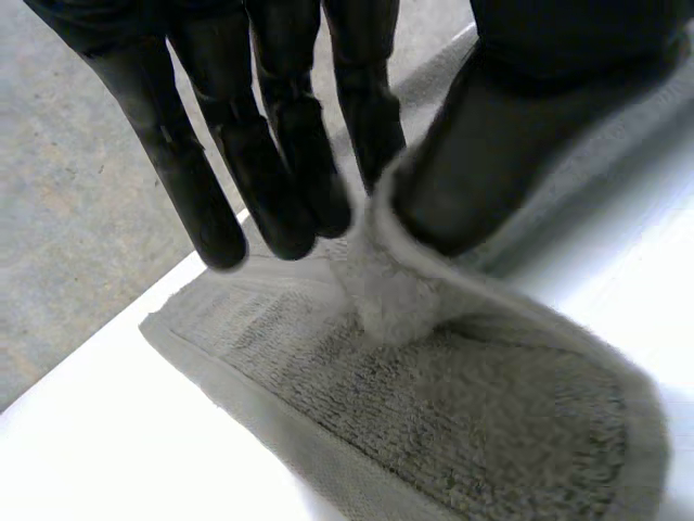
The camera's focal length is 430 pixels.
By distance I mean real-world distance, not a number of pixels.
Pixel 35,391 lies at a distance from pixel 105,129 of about 32.2 centimeters.
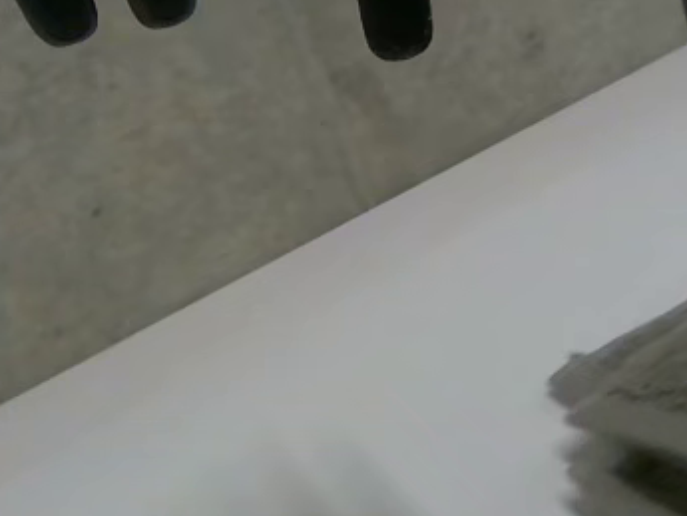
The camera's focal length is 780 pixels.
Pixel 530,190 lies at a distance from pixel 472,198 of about 5.2 centimeters.
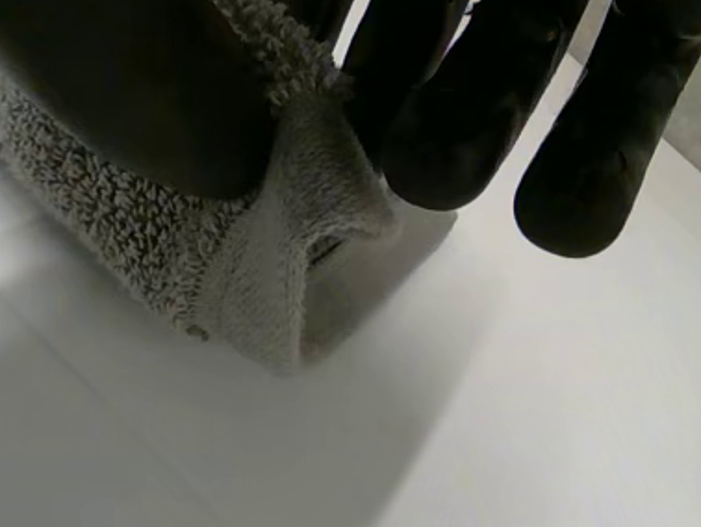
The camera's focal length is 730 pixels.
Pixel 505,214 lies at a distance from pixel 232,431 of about 17.9 centimeters.
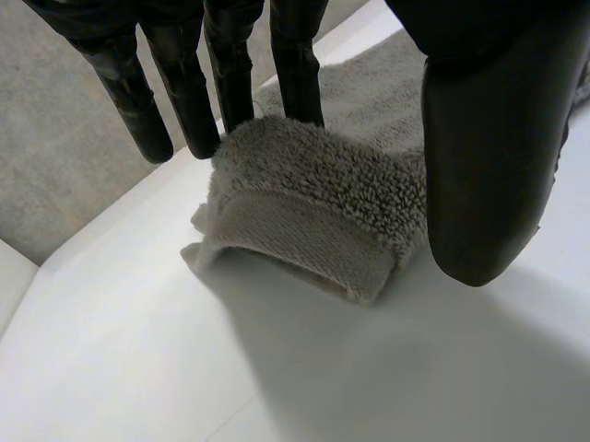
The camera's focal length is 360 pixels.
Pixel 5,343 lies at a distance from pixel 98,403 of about 25.5 centimeters.
